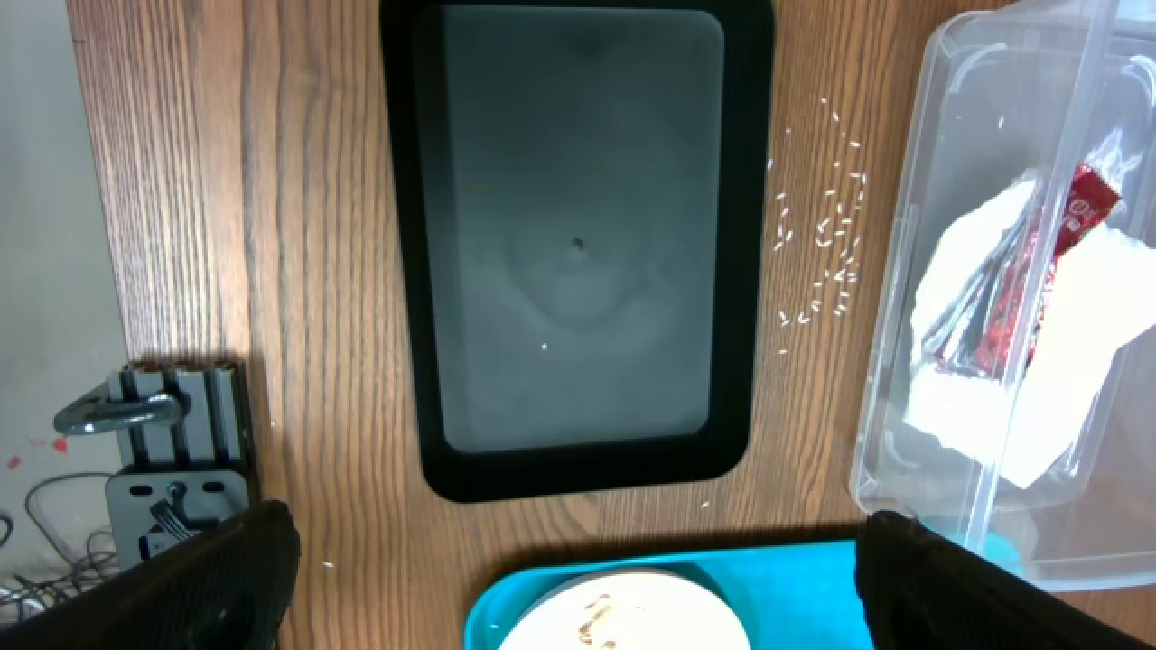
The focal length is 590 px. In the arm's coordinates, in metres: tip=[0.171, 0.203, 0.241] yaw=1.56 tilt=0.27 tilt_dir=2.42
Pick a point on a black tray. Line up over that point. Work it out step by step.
Black tray: at (580, 109)
Spot straight below the gripper: (500, 278)
Offset right in the picture ≈ 0.044 m
Offset up in the picture ≈ 0.091 m
Picture right, in the arm's axes = (cos(yaw), sin(yaw)) = (cos(1.56), sin(1.56)) = (0.011, 1.000)
Picture up, in the arm's axes = (-sin(yaw), cos(yaw)) = (-1.000, 0.011)
Move = offset right × picture right + offset up × picture up = 0.044 × (0.011, 1.000) + 0.091 × (-1.000, 0.011) = (-0.091, 0.045) m
Goal = tip + move = (0.171, 0.203) + (-0.091, 0.045) = (0.080, 0.248) m
Distance to move = √((-0.091)² + 0.045²) = 0.102 m
Lined up to begin with (within 0.02 m)? 0.102 ≥ 0.02, so no
